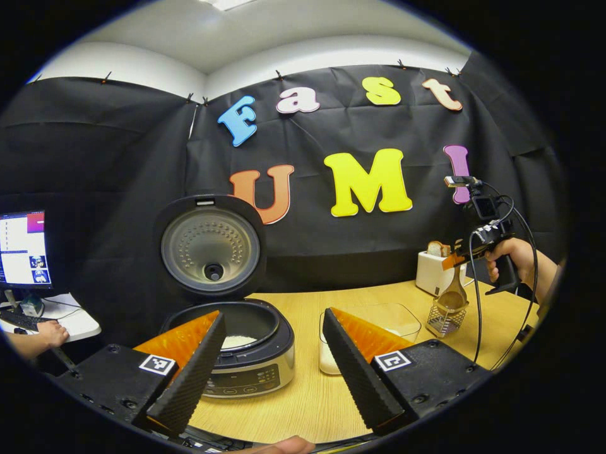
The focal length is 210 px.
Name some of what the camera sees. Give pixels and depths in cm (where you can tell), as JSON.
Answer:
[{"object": "wire chopstick holder", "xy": [445, 320]}, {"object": "wooden spoon", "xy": [452, 296]}, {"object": "monitor", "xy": [15, 249]}, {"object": "rice cooker", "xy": [245, 362], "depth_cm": 17.9}]

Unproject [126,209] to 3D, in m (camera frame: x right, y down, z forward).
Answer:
(-0.777, -0.093, 0.633)

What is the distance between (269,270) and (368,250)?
430mm

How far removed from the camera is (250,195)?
869 mm

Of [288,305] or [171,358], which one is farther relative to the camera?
[288,305]

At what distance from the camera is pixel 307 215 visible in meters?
0.81

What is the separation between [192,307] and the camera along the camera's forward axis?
1.024 ft

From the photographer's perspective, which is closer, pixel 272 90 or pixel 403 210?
pixel 403 210

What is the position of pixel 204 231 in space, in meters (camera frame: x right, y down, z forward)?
(-0.180, 0.010, 0.337)

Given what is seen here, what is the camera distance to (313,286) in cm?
82.2

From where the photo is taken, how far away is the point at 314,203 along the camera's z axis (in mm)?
810

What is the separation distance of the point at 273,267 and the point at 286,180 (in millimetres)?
427

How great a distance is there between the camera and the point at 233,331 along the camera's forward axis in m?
0.35

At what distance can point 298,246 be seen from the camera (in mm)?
819

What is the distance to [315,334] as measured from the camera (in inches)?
17.88

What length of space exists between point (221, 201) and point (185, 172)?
794 millimetres

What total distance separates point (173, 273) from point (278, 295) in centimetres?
54.5
